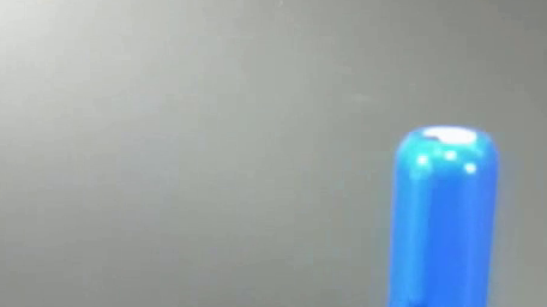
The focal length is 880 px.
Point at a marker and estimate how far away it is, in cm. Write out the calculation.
Position in the image: (443, 241)
Opposite edges: (387, 300), (486, 306)
Span in pixels = √((486 - 387)² + (306 - 300)²) = 99 px
Real span ≈ 1.8 cm
Distance = focal length · real span / span in pixels = 880 · 1.8 / 99 = 16.0 cm
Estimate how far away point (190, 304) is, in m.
0.358
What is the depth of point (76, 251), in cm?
35.9
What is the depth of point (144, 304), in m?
0.357
